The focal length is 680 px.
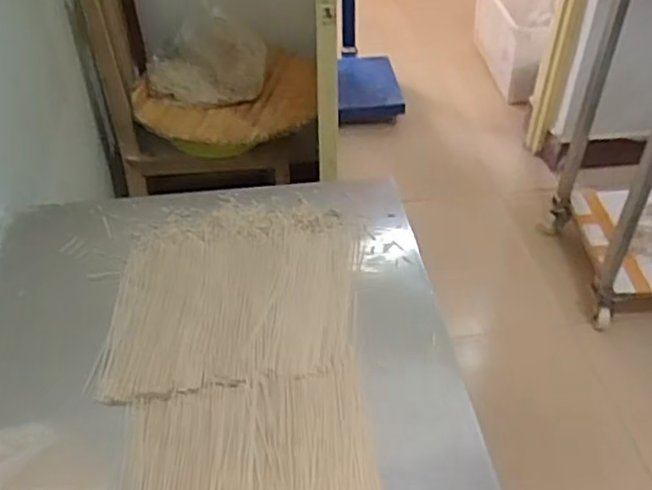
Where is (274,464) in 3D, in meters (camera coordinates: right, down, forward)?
(-0.053, 0.224, 0.697)

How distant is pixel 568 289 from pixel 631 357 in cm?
25.4

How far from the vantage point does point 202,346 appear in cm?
81.5

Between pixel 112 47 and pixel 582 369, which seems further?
pixel 582 369

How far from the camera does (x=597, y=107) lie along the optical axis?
2.329 meters

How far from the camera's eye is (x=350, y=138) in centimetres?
261.3

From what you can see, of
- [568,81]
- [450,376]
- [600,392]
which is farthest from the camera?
[568,81]

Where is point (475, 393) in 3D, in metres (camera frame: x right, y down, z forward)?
(0.391, 0.390, 1.788)

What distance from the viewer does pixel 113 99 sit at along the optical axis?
163.4 centimetres

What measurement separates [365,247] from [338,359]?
215 mm

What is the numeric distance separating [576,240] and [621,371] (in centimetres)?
46.2

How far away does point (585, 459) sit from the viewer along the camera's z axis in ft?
5.446

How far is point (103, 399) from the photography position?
780mm

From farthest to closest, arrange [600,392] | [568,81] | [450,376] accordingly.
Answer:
[568,81], [600,392], [450,376]

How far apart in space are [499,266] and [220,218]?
1208 millimetres

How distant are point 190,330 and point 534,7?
7.762 ft

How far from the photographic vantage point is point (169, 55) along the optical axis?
5.770ft

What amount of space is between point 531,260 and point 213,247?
1.341 meters

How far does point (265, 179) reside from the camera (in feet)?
6.282

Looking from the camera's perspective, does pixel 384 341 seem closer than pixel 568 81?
Yes

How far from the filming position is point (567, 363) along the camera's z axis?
184.8 centimetres

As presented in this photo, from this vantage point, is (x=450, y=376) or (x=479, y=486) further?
(x=450, y=376)

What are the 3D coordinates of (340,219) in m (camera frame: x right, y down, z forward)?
(0.021, -0.038, 1.023)
